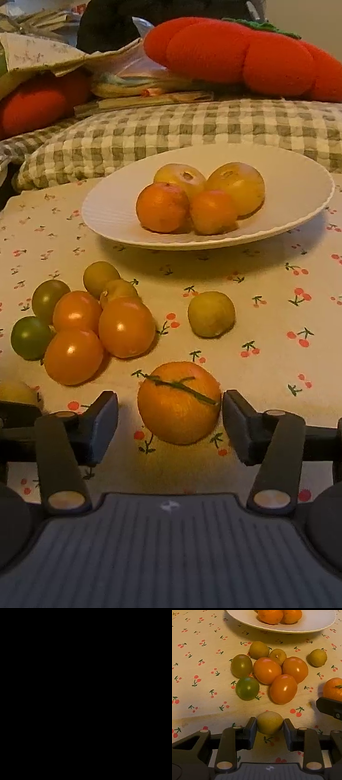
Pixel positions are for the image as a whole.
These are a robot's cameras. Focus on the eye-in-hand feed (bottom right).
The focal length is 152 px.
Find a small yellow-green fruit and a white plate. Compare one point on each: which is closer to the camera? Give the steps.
Small yellow-green fruit: pixel (270, 723), depth ≈ 14.2 cm
White plate: pixel (323, 614), depth ≈ 25.5 cm
Compare the depths: 14.2 < 25.5
Closer to the camera: small yellow-green fruit
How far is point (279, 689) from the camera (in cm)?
17.0
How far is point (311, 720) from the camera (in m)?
0.174
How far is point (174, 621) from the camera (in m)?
0.261
